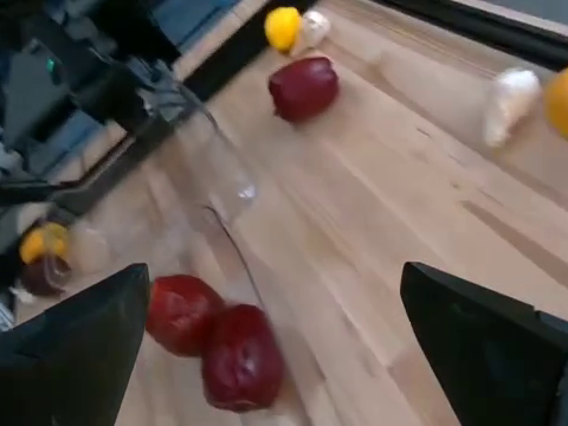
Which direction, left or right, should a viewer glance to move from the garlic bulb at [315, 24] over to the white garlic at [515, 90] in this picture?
Right
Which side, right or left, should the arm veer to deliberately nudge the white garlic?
Right
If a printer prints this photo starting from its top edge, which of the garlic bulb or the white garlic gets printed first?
The garlic bulb
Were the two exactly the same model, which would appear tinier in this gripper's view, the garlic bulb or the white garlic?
The garlic bulb
